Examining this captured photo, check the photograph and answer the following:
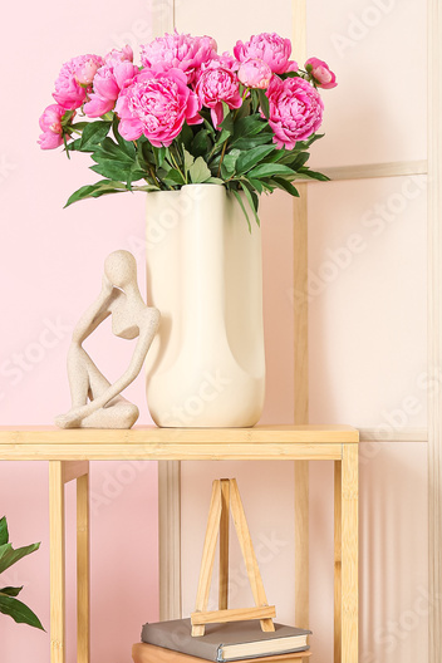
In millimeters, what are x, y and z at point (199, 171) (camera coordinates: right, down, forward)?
(-34, -249, 1792)

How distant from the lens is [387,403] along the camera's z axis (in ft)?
6.46

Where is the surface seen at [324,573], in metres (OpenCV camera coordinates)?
(0.19, 0.44, 2.01)

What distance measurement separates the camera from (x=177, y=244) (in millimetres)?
1809

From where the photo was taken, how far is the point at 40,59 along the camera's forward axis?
2314 millimetres

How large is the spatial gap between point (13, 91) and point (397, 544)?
118cm

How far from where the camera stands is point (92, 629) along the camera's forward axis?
2.24 m

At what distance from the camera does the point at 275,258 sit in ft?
6.83

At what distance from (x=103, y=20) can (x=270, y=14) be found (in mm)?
394

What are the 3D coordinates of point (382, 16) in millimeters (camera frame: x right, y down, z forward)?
(282, -544, 1999)

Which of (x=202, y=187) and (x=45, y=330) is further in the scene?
(x=45, y=330)

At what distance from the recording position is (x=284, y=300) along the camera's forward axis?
207 centimetres

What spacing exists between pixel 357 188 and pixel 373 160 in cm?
6

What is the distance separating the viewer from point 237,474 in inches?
81.6

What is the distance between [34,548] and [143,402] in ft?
1.64

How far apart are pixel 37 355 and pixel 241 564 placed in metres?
0.60

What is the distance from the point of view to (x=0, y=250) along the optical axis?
2.30 metres

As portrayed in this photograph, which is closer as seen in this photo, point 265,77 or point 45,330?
point 265,77

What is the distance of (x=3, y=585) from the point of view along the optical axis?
2266 millimetres

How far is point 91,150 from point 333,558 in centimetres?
83
